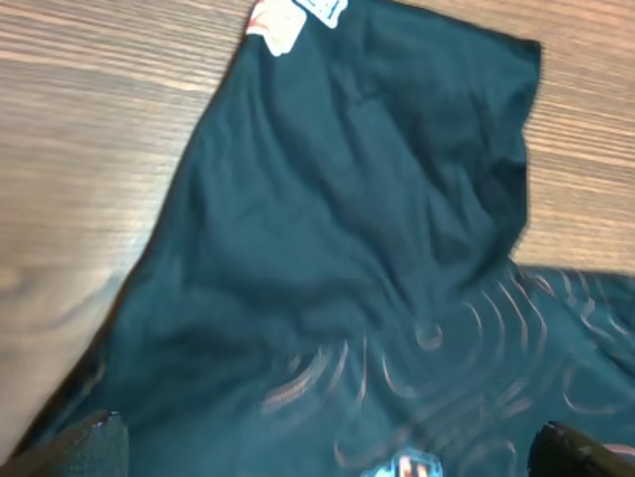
(1) How far in the gripper's pointing direction does the fabric at (336, 334) lie beyond the fingertips, in cm?
Solution: 15.0 centimetres
